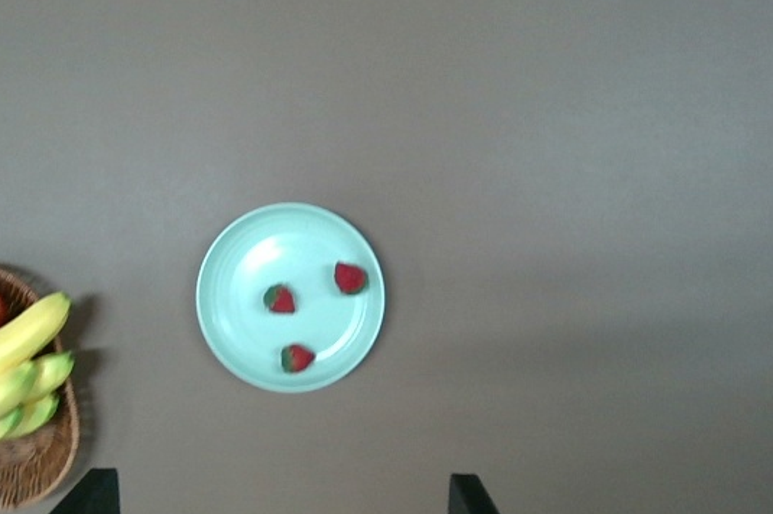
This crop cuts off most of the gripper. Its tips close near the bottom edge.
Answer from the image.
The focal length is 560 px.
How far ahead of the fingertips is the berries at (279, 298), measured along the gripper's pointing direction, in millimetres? 424 millimetres
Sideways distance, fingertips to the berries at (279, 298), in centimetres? 3.4 centimetres to the left
